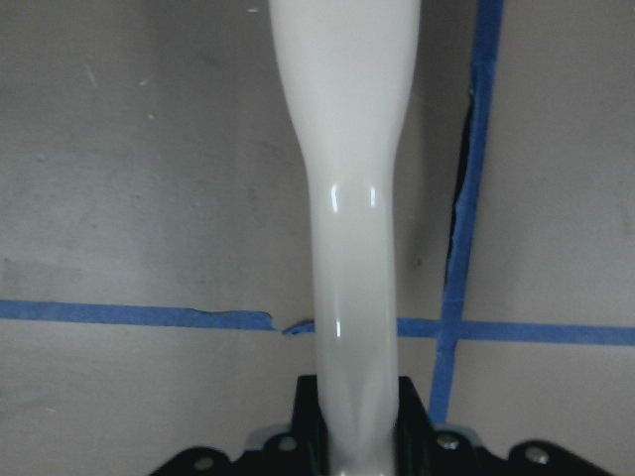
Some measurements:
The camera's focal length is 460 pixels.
[INFO] depth order point (595, 154) vs point (339, 49) - farther: point (595, 154)
[INFO] Euclidean distance point (238, 295) to point (433, 124): 114 mm
[INFO] point (339, 49) distance from point (25, 126): 151 mm
[INFO] camera-to-point (398, 406) distance: 131 mm
[INFO] depth to point (25, 126): 191 mm
